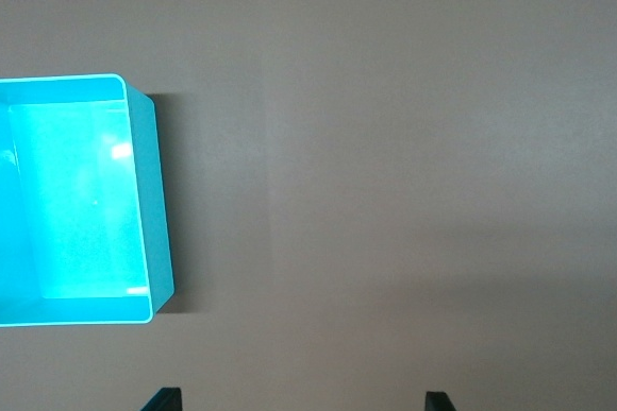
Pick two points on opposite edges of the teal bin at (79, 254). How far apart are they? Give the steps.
Actual size ~ 32.6 cm
Edges: (73, 76), (80, 323)
Size in the image = sqrt((80 - 73)**2 + (323 - 76)**2) = 247 px
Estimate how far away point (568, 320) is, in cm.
64.7
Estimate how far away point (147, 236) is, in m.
0.555
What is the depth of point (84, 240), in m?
0.642
